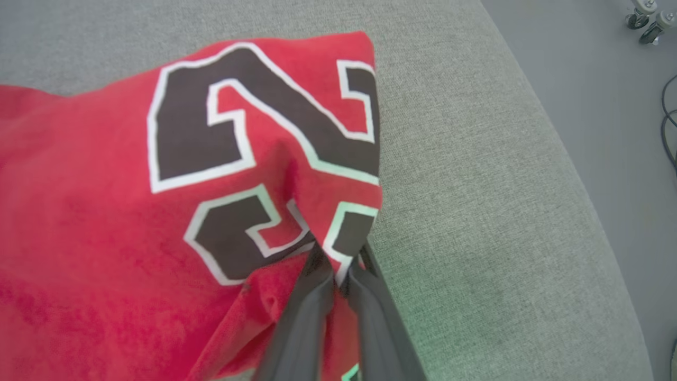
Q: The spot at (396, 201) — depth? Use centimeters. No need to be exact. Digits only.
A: 14
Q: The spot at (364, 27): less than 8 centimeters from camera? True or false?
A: false
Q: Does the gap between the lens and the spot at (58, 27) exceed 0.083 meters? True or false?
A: true
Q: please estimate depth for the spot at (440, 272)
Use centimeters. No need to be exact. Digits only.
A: 13
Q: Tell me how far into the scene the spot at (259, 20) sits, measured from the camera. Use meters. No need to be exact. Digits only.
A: 0.17
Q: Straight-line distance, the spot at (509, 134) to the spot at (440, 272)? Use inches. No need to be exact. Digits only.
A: 4
